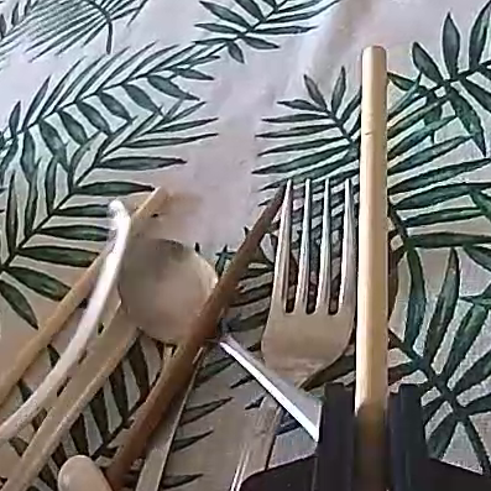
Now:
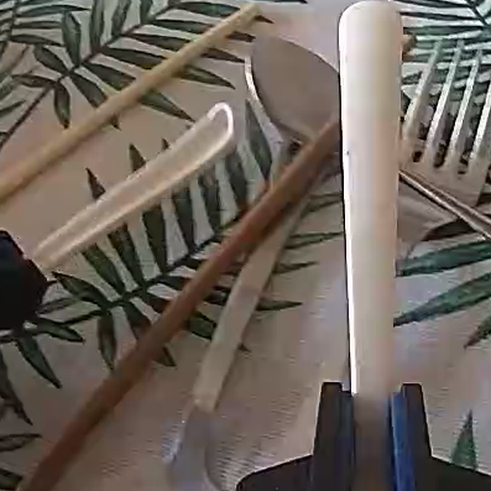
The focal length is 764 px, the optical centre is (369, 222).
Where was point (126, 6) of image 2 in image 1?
[34, 201]
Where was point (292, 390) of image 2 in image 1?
out of view
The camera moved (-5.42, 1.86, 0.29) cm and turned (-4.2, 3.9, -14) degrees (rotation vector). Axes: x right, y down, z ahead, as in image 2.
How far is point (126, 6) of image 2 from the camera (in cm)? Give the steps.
In image 1: (34, 201)
Lens distortion: too large to triangulate
Estimated depth ≈ 27.7 cm
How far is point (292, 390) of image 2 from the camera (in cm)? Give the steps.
In image 1: out of view, so can't triangulate
Estimated depth ≈ 17.4 cm
